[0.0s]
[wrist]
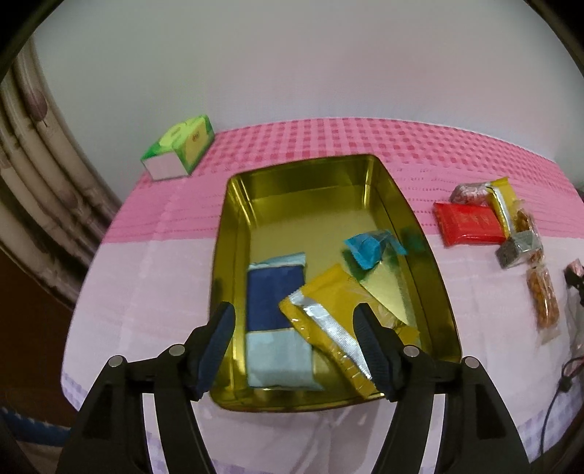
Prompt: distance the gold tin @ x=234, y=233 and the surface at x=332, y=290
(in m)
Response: 0.115 meters

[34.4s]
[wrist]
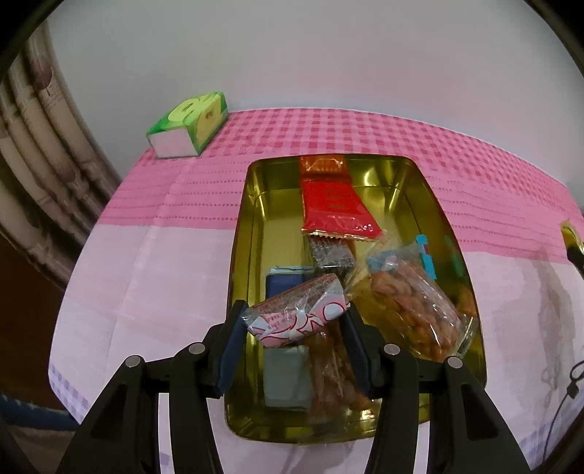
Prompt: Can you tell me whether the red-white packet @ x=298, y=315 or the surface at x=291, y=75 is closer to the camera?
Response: the red-white packet @ x=298, y=315

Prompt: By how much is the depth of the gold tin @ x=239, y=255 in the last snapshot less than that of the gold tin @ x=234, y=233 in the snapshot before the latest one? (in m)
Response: 0.065 meters

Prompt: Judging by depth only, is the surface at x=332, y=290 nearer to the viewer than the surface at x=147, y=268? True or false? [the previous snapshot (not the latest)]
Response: true

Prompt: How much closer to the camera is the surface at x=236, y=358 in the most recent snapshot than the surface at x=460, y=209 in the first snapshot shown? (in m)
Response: 0.125 meters

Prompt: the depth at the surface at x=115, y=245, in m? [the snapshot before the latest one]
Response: 0.283 meters

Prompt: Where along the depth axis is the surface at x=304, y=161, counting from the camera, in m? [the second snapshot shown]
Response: 0.213 meters

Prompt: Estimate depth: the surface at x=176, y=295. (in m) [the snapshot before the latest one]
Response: 0.217 meters

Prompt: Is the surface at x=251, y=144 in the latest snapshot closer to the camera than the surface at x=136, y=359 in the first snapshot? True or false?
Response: false

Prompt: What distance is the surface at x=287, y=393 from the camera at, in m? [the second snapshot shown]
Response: 0.128 meters

